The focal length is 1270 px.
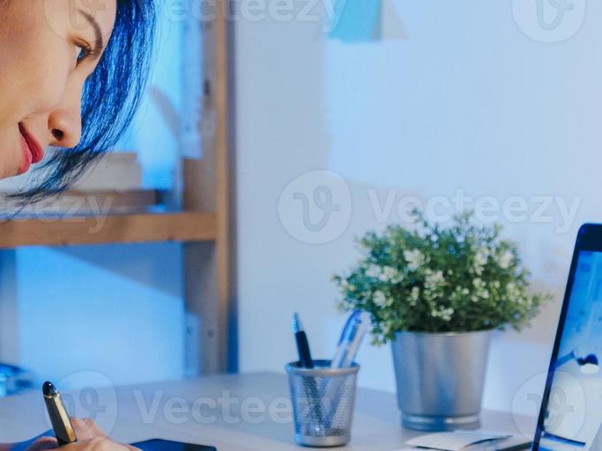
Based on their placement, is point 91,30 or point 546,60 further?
point 546,60

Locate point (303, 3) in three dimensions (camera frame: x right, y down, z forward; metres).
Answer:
(0.00, -0.30, 1.74)

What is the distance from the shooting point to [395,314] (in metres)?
1.32

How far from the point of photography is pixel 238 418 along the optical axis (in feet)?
4.58

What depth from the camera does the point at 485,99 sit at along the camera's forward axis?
1504mm

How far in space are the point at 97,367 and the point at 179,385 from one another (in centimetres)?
36

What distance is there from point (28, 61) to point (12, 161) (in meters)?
0.09

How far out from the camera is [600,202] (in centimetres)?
138

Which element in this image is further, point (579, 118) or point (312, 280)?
point (312, 280)

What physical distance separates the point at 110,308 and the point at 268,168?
0.36 meters

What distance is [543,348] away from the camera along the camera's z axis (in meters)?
1.43

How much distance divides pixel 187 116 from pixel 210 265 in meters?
0.22

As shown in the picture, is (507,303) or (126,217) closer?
(507,303)

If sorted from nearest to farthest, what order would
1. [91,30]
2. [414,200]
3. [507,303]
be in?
[91,30] < [507,303] < [414,200]

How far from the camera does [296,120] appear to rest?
5.77 feet

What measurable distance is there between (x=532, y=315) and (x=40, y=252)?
0.87 metres

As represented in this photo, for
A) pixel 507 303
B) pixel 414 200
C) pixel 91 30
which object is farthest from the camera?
pixel 414 200

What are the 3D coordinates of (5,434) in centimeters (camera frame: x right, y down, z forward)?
(-30, 21, 129)

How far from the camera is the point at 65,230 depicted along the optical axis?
1696 mm

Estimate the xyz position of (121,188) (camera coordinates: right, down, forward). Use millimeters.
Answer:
(-252, -52, 1786)

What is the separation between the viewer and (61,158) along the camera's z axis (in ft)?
3.96

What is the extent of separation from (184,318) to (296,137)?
1.12 feet

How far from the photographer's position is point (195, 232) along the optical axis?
181 cm
